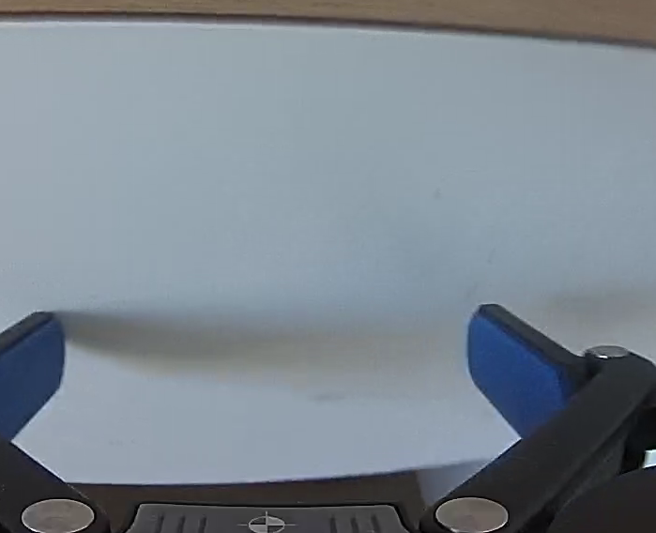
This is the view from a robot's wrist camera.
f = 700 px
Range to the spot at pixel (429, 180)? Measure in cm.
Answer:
13.0
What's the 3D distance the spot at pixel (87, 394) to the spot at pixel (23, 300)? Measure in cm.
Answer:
3.0
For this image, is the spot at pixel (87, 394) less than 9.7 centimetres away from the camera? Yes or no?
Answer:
no
